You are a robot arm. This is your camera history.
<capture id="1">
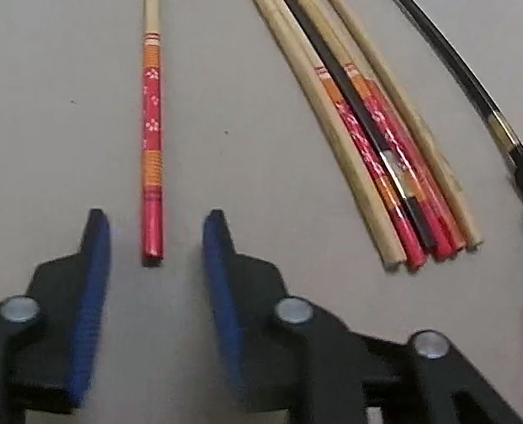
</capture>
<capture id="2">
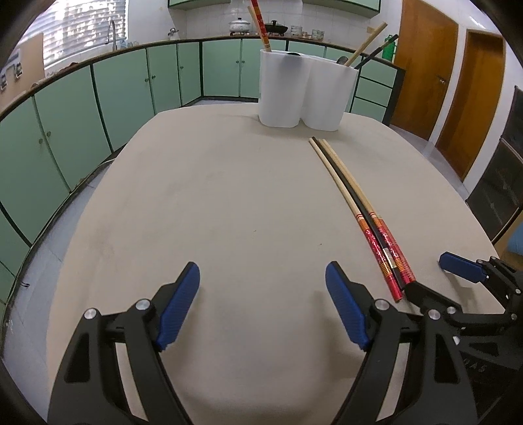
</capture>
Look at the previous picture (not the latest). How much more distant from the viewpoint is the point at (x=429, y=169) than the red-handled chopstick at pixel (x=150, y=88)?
~2.9 cm.

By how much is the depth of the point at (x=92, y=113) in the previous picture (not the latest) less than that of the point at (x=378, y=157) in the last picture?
12.7 cm.

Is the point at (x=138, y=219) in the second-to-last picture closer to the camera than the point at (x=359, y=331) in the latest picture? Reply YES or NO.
NO.

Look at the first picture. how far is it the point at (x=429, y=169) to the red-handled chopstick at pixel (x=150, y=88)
~11.4 cm.

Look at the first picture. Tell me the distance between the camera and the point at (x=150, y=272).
~12.5 cm.

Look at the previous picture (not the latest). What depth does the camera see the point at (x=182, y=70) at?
~16.3 cm.

